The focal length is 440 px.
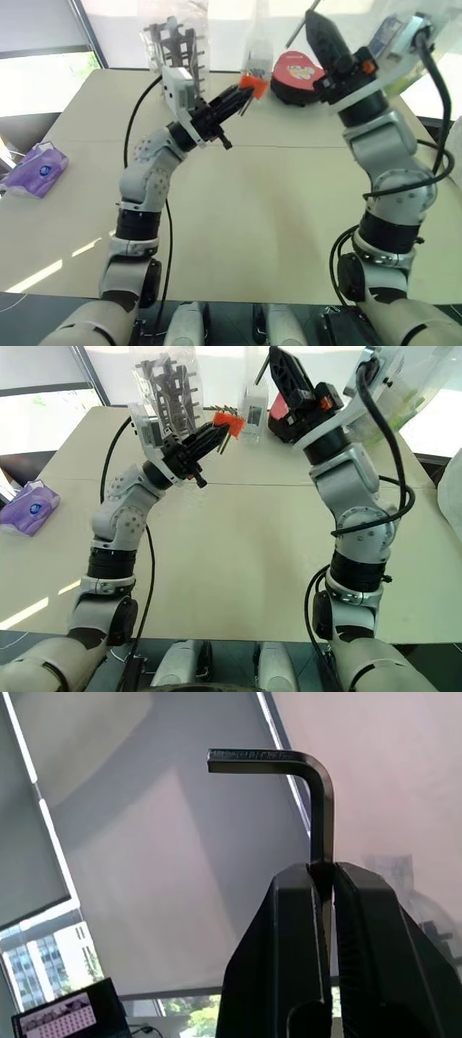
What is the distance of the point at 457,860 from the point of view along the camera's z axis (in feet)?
2.62

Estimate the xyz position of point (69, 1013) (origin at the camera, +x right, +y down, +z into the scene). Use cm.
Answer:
(-53.5, 49.4, 150.5)

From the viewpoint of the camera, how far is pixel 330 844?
10.1 cm

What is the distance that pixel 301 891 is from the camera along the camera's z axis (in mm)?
79

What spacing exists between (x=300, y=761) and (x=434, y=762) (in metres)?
0.79

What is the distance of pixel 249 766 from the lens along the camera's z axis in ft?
0.34

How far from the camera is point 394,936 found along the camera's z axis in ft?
0.22

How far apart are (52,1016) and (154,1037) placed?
1.189ft

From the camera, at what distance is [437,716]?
76.7cm

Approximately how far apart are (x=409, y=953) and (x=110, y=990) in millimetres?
1625

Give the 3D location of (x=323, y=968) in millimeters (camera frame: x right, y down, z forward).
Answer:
(14, 16, 65)

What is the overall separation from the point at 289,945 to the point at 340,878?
0.03 m

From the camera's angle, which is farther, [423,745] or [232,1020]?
[423,745]

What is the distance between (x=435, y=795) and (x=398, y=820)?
3.67 inches

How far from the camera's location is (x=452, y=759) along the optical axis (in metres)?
0.76

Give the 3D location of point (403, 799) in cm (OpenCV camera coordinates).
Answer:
(34.5, -13.1, 85.2)

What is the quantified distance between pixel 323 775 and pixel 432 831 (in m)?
0.81

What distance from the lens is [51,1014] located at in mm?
1492

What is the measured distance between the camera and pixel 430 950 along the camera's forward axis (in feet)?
0.22

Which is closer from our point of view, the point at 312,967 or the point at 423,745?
the point at 312,967
